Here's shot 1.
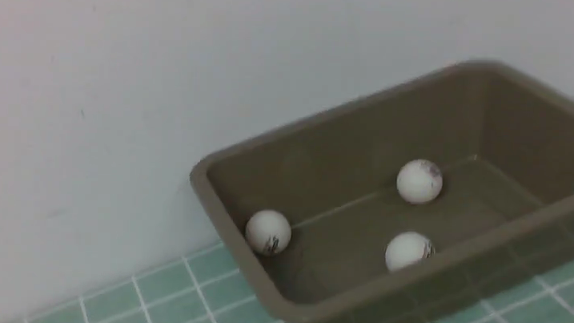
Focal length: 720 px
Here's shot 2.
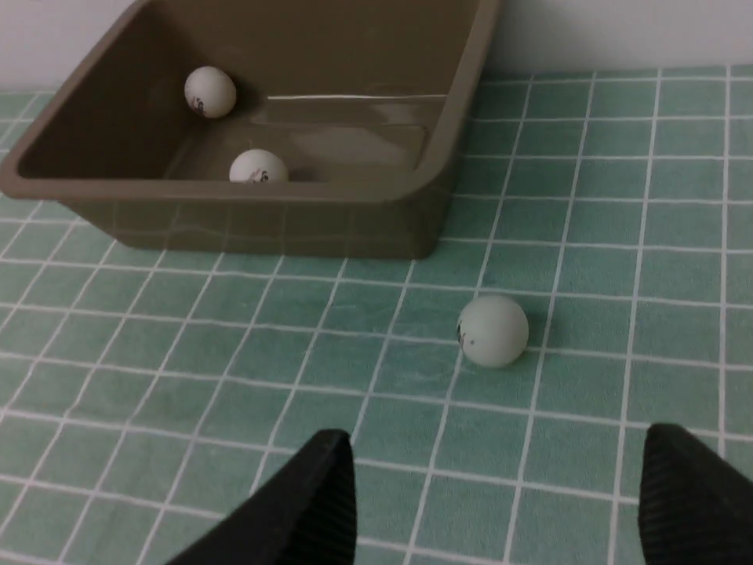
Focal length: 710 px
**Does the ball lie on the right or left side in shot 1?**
right

